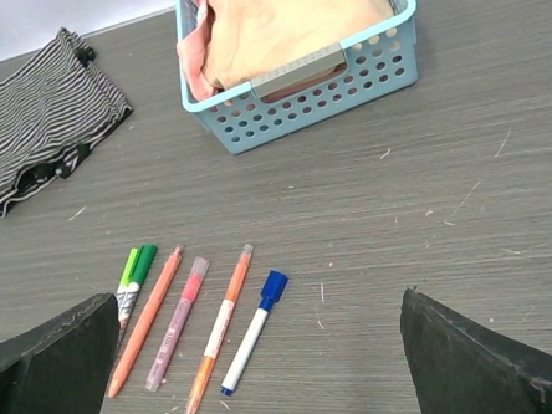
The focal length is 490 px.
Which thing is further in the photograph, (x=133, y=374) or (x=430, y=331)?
(x=133, y=374)

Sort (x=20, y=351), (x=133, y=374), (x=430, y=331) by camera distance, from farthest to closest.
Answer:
(x=133, y=374), (x=430, y=331), (x=20, y=351)

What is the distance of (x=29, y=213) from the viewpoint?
1.893 feet

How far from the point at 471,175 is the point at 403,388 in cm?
17.4

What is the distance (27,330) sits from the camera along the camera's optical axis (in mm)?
478

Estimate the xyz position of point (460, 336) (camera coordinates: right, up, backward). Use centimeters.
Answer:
(3.9, -2.8, -10.3)

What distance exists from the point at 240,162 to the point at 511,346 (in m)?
0.407

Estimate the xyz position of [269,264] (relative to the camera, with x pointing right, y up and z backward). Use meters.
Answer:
(-0.006, -0.049, -0.414)

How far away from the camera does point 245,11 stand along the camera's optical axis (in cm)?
49.4

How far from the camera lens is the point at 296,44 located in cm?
44.2

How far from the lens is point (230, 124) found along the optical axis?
457 millimetres

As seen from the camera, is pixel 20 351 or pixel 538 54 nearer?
pixel 20 351

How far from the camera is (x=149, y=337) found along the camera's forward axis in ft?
1.370

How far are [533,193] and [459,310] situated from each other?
105mm

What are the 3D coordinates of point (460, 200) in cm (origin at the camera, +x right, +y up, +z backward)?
(14.2, 0.4, -38.1)

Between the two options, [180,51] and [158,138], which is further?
[158,138]

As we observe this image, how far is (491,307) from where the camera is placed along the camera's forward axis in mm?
330

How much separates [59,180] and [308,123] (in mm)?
320

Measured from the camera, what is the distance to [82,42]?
72.8 cm

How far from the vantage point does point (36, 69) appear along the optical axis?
0.743 metres

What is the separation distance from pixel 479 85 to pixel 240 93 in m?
0.206

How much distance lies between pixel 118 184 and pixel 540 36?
17.14 inches

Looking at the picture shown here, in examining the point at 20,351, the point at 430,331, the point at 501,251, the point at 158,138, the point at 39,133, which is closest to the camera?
the point at 20,351
